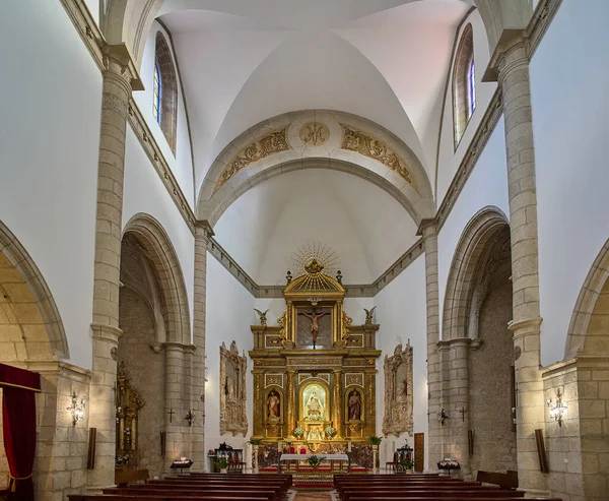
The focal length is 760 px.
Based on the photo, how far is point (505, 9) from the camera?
505 inches

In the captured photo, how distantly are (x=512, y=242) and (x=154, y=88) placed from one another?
30.7 ft

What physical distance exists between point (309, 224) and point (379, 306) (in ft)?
13.6

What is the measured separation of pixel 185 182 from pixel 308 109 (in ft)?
16.4

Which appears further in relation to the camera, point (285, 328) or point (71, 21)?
point (285, 328)

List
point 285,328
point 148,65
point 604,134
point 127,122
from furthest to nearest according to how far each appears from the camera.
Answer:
point 285,328 > point 148,65 > point 127,122 > point 604,134

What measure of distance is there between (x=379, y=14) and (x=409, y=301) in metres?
9.78

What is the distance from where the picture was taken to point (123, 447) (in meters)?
18.7

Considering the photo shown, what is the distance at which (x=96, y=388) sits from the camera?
1206cm

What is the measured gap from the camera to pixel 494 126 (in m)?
14.4

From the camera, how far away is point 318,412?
2859cm

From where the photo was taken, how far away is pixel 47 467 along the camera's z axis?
34.0 ft

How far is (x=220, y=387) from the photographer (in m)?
23.4

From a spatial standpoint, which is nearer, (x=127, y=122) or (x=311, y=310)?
(x=127, y=122)

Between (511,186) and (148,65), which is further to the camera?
(148,65)

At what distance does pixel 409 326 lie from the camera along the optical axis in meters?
24.2

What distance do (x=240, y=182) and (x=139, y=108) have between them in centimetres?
793

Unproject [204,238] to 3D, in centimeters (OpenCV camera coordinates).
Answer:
(-283, -34, 2159)

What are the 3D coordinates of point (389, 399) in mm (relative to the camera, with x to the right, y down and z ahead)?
(2990, 5263, 26906)

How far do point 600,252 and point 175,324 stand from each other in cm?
1257

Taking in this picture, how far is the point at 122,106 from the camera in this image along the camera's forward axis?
1329 cm

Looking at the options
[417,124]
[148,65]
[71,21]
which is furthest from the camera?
[417,124]

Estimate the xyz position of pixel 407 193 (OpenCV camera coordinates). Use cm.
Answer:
(303, -167, 2241)
